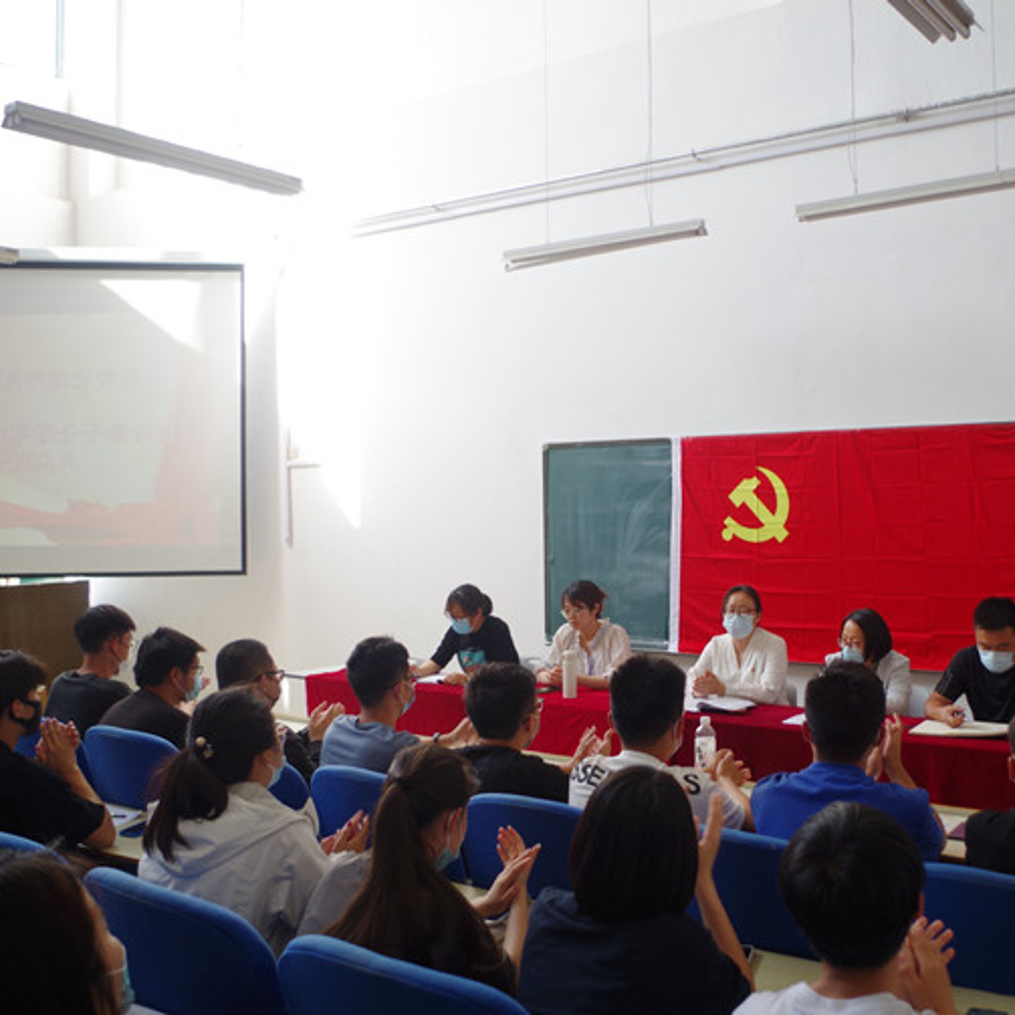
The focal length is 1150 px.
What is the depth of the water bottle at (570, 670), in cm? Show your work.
Edges: (569, 648), (569, 698)
Actual span ≈ 21.1 cm
Apparent span = 698 - 648 = 50 px
Distance = focal length * actual span / apparent span = 1150 * 21.1 / 50 = 485.3 cm
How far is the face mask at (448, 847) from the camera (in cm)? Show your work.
Edges: (453, 818), (440, 870)
Actual span ≈ 9.9 cm
Apparent span = sqrt((453 - 440)^2 + (870 - 818)^2) = 54 px
Distance = focal length * actual span / apparent span = 1150 * 9.9 / 54 = 210.8 cm
